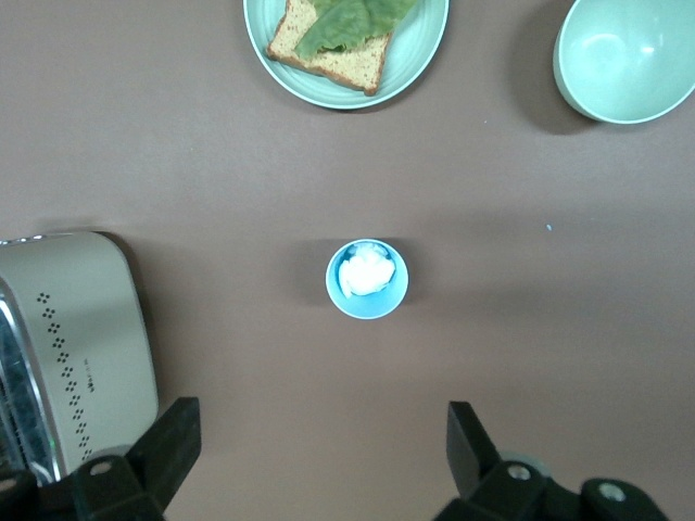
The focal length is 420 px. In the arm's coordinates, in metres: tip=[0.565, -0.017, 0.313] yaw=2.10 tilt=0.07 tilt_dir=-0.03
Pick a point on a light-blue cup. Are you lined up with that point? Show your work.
Light-blue cup: pixel (377, 304)
Going straight down, the gripper lands at: (351, 284)
Error right in the picture ≈ 0.027 m
Error up in the picture ≈ -0.018 m
Picture right, in the arm's axes = (cos(yaw), sin(yaw)) = (cos(2.10), sin(2.10)) = (-0.505, 0.863)
Picture up, in the arm's axes = (-sin(yaw), cos(yaw)) = (-0.863, -0.505)
Move = error right * picture right + error up * picture up = 0.027 * (-0.505, 0.863) + (-0.018) * (-0.863, -0.505) = (0.002, 0.032) m
New position = tip + move = (0.565, -0.017) + (0.002, 0.032) = (0.567, 0.015) m
Distance to move = sqrt(0.002^2 + 0.032^2) = 0.032 m
Lined up (within 0.02 m)? 0.032 >= 0.02, so no
